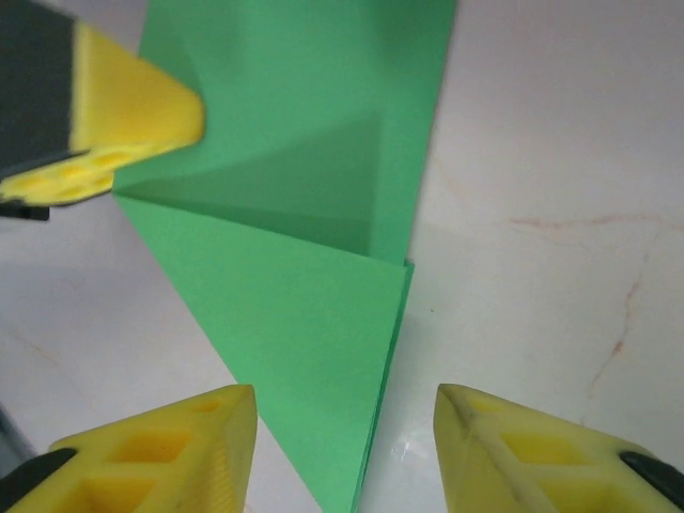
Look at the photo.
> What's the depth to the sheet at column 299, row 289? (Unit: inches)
5.5in
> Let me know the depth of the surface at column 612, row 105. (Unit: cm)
11.6cm
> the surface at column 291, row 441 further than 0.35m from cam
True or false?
false
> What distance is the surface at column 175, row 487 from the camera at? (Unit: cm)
5.6cm
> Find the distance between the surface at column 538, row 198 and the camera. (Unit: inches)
4.9in
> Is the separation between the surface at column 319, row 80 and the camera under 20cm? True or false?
true
